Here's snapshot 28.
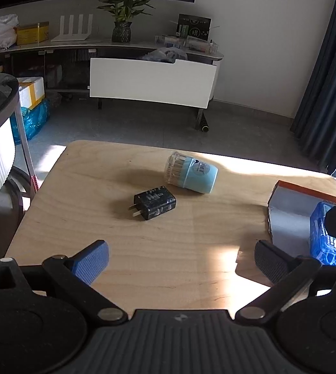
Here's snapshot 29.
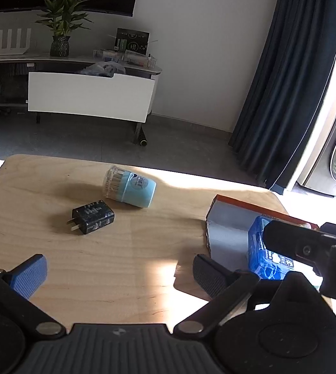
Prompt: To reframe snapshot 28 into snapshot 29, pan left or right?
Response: right

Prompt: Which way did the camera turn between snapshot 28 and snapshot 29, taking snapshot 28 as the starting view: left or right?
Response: right

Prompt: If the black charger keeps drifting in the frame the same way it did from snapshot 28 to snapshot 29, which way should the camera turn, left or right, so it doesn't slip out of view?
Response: left

